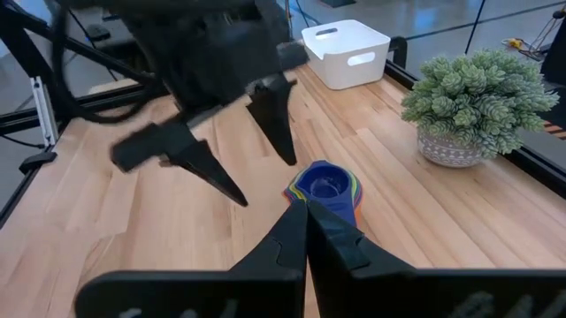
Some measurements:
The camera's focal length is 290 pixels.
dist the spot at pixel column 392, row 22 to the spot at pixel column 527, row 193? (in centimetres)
384.1
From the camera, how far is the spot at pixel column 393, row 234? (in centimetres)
32.9
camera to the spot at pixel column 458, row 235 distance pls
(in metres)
0.317
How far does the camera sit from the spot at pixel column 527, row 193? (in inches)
13.6
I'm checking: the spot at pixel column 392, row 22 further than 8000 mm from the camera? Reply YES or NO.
NO
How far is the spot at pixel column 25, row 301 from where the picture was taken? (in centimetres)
32.6
